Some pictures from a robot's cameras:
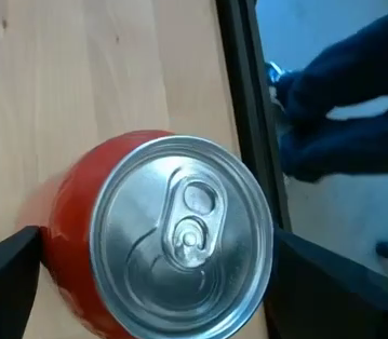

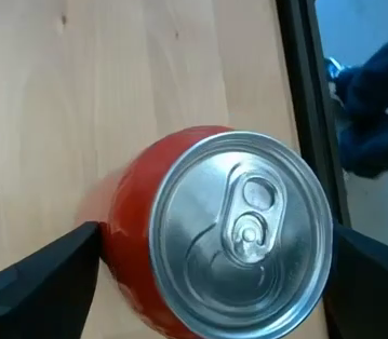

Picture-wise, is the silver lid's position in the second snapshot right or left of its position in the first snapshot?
right

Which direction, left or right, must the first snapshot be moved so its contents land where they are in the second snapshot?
right

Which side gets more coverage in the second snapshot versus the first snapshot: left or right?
left

